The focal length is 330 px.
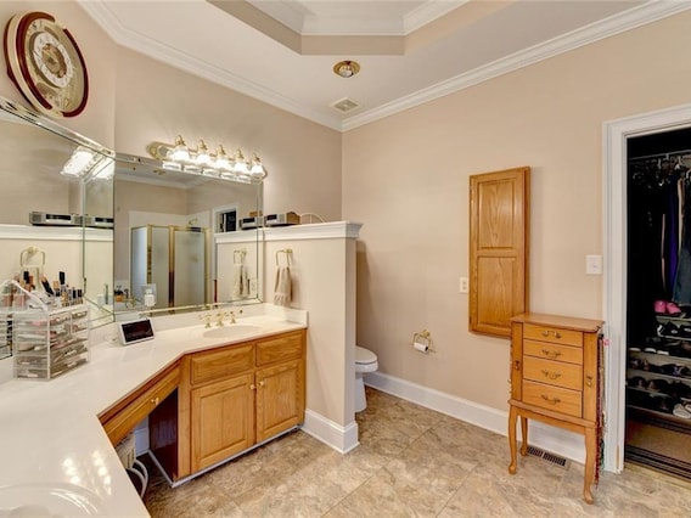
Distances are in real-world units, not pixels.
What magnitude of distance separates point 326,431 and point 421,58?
2752mm

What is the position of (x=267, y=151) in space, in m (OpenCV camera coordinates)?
(-0.70, -0.95, 2.87)

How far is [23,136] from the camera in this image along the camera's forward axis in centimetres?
139

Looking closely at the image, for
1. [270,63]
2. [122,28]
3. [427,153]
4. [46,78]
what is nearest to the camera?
[46,78]

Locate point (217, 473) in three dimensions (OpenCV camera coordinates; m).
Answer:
(-0.78, 1.30, 1.95)

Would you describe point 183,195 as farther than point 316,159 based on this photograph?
No

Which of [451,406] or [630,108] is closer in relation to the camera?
[630,108]

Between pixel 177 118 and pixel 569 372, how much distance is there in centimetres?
299

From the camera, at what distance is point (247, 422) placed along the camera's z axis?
6.89 ft

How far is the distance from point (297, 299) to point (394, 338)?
44.5 inches

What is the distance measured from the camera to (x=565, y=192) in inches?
88.3

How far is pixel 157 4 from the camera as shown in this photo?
1.83 metres

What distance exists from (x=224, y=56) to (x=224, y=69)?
0.57 ft

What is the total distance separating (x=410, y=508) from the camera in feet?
5.72

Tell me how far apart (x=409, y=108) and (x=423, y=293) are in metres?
1.68

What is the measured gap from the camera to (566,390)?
6.16ft

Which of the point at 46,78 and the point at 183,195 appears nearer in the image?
the point at 46,78

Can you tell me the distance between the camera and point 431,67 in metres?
2.52

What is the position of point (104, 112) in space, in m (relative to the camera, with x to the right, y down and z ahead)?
(-1.47, -0.89, 1.93)

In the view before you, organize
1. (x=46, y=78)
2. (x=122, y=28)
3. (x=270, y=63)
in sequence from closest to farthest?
(x=46, y=78) → (x=122, y=28) → (x=270, y=63)

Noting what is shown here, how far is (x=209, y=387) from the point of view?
190cm

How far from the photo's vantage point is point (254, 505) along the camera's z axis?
1.72 meters

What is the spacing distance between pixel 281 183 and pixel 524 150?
196cm
